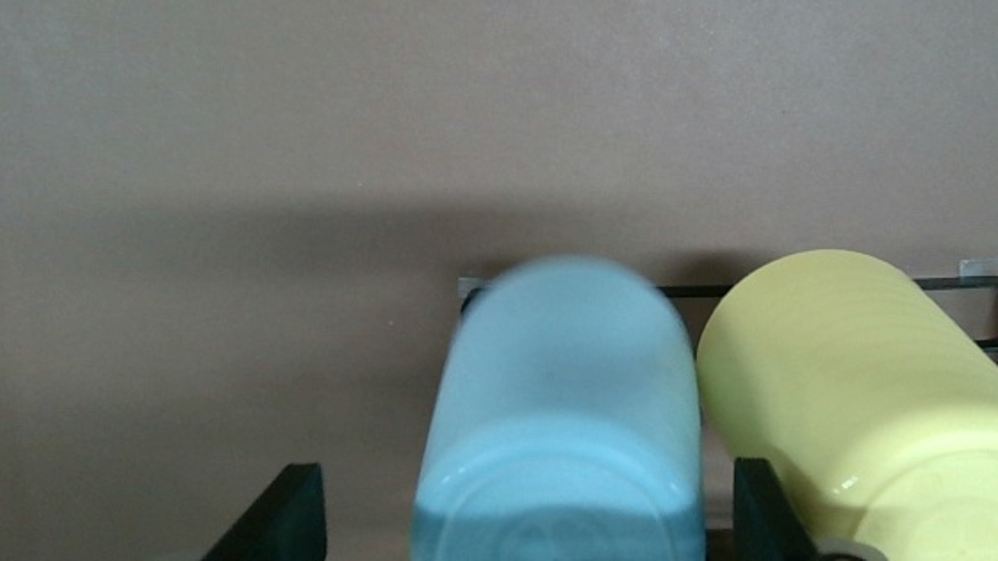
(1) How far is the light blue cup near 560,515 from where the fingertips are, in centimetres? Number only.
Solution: 3.2
